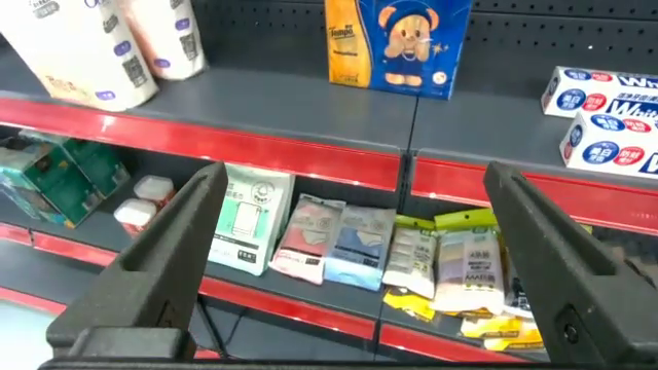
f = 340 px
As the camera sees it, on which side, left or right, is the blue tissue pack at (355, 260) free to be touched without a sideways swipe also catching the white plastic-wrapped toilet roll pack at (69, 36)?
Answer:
right
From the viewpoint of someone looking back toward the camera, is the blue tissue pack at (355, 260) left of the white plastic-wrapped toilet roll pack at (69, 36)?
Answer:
yes
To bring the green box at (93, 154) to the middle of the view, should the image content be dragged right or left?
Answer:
right
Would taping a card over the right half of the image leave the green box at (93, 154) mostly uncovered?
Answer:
yes
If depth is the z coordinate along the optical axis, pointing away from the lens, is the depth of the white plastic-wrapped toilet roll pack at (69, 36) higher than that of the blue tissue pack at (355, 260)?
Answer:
no
